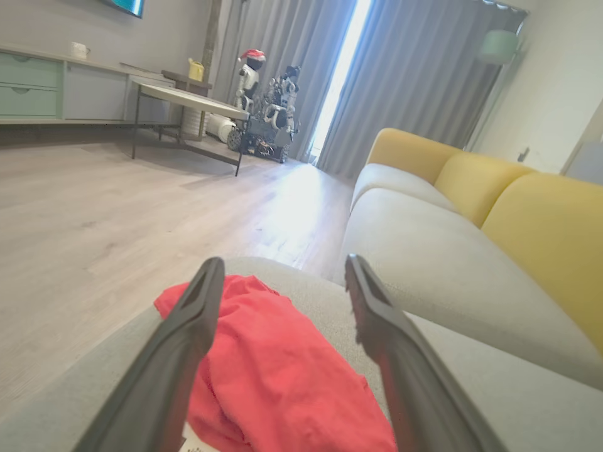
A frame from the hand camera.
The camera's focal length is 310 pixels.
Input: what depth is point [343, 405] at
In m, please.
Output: It's about 0.235 m away.
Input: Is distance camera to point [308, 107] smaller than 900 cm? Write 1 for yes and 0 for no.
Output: 1
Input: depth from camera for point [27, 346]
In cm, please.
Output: Point [27, 346] sits about 61.0 cm away.
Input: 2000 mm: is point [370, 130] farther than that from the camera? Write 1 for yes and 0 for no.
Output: 1
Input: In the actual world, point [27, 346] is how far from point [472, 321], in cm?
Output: Approximately 95.1 cm.
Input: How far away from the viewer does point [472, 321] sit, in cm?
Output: Estimated at 62.0 cm.
